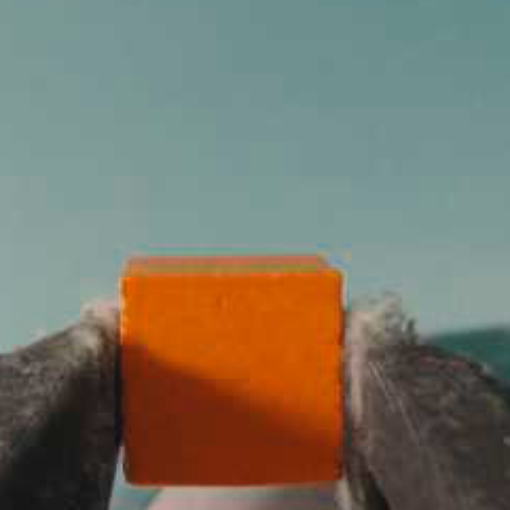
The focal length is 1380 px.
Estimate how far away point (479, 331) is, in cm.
35.7
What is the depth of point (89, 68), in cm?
35.8
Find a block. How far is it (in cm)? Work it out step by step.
Position in the image: (233, 371)
Endpoints: (231, 259), (231, 485)
Apparent size = 485 - 259 = 226 px
Actual size ~ 2.4 cm
Distance from the camera = focal length * actual size / apparent size = 1380 * 2.4 / 226 = 14.7 cm
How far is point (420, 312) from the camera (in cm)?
35.8
